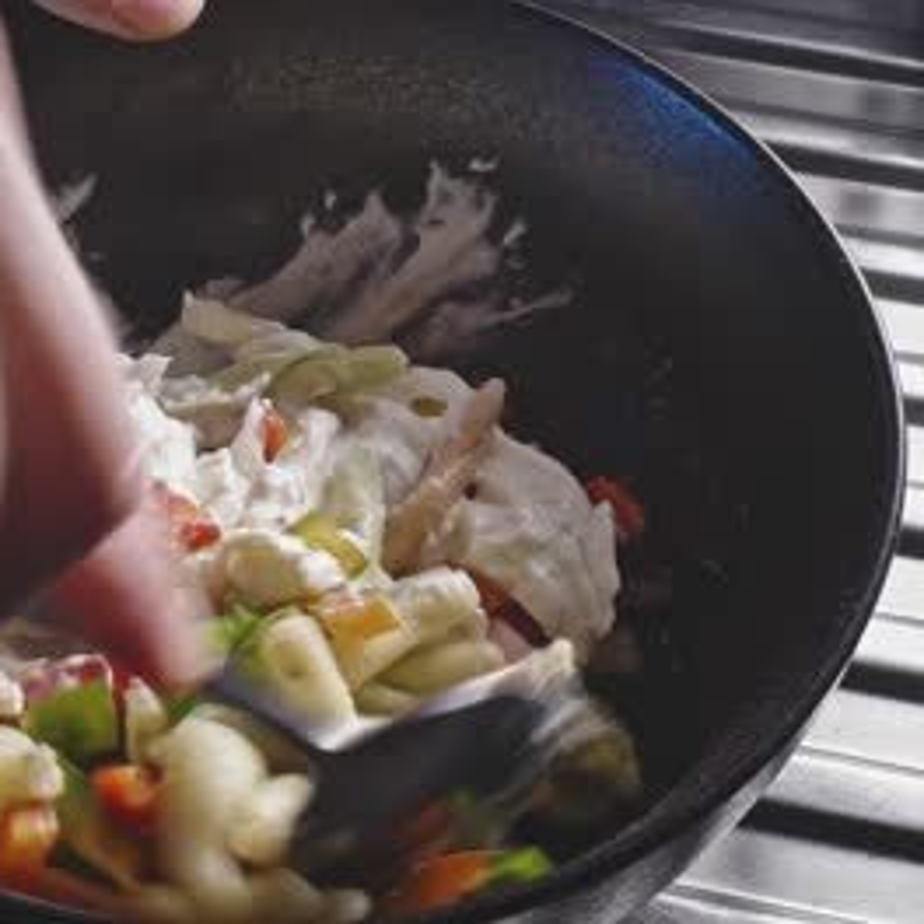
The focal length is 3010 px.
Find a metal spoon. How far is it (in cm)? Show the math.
Location: (414, 757)
Edge pixels: (320, 782), (593, 712)
Apparent size = sqrt((593 - 320)**2 + (782 - 712)**2) = 282 px
Real size ~ 5.6 cm
Depth = focal length * real size / apparent size = 3010 * 5.6 / 282 = 59.8 cm
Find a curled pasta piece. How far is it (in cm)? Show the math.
Location: (418, 628)
Edge pixels: (344, 673), (474, 582)
Apparent size = sqrt((474 - 344)**2 + (673 - 582)**2) = 159 px
Real size ~ 3.4 cm
Depth = focal length * real size / apparent size = 3010 * 3.4 / 159 = 64.4 cm
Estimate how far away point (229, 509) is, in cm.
69.5
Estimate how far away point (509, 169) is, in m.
0.732
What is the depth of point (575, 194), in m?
0.722
